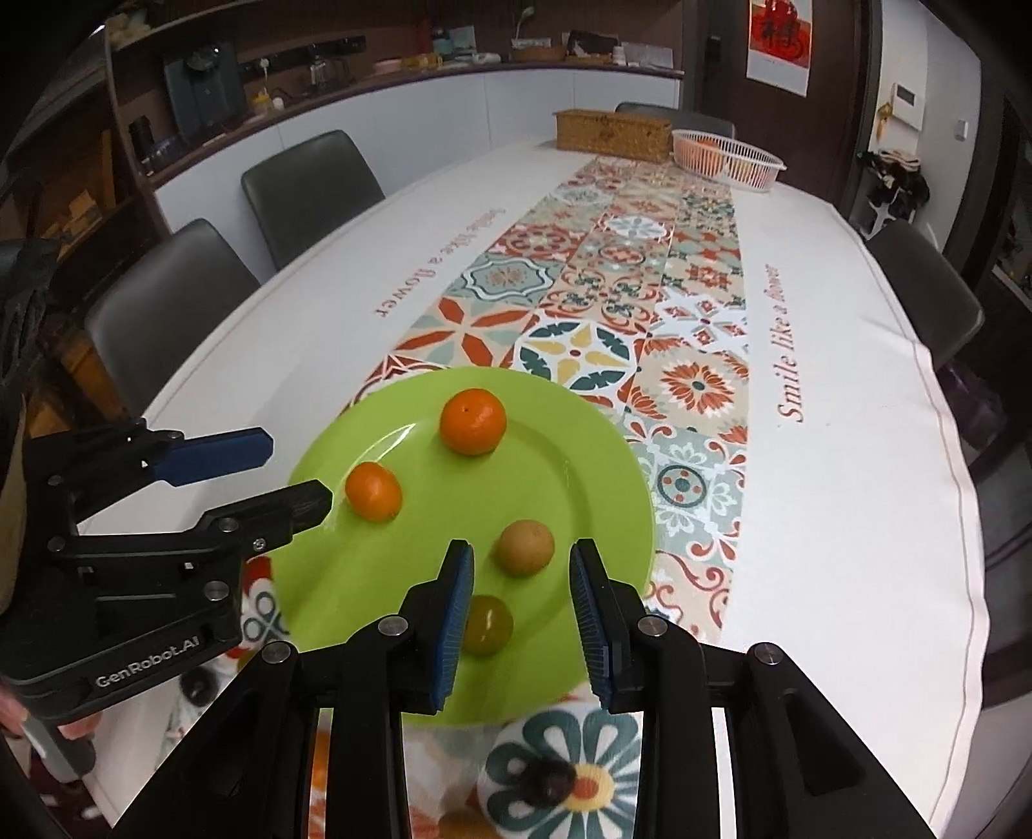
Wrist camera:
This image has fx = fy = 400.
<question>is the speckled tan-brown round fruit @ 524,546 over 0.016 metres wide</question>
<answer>yes</answer>
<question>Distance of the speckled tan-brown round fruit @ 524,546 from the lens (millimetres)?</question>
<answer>191 millimetres</answer>
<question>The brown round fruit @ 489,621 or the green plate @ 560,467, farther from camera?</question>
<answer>the green plate</answer>
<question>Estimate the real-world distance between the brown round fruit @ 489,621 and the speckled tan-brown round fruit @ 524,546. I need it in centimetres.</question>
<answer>4.2 centimetres</answer>
